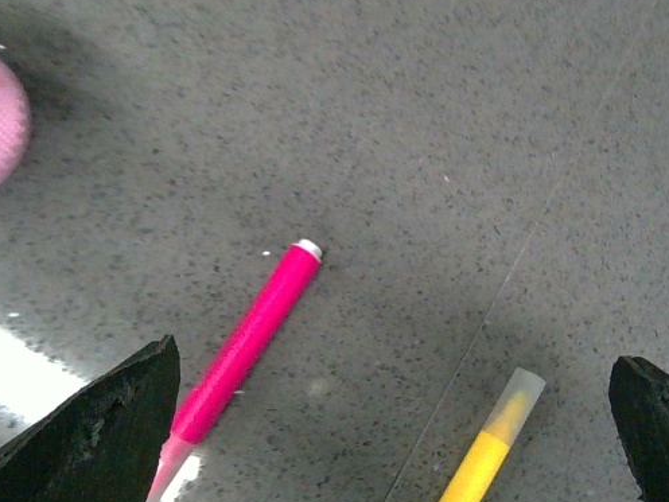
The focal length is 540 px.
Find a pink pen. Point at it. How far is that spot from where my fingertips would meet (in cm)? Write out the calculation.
Where the fingertips would meet: pixel (394, 366), depth ≈ 10.0 cm
Pink pen: pixel (205, 404), depth ≈ 21.3 cm
Forward = object depth − fingertip depth = 21.3 − 10.0 = 11.3 cm
Right of the fingertips ≈ -6.7 cm
Down from the fingertips ≈ 4.1 cm
Total distance = √(forward² + right² + down²) = √(11.3² + (-6.7)² + 4.1²) = 13.8 cm
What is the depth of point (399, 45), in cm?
28.3
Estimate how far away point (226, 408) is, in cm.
22.5
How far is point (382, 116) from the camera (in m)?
0.272
